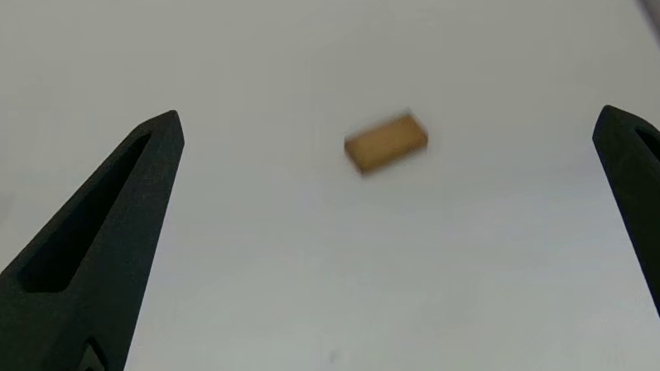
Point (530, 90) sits 46.6 cm from the camera.
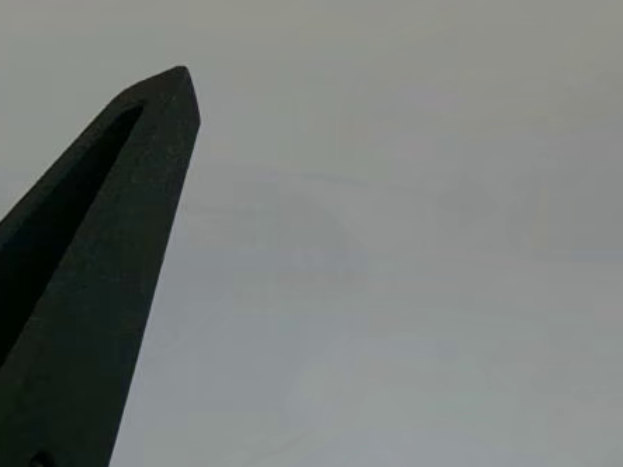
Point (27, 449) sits 8.2 cm from the camera.
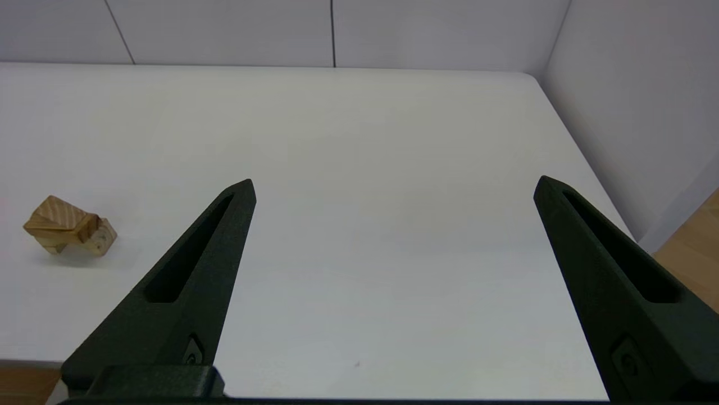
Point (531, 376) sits 29.5 cm from the camera.
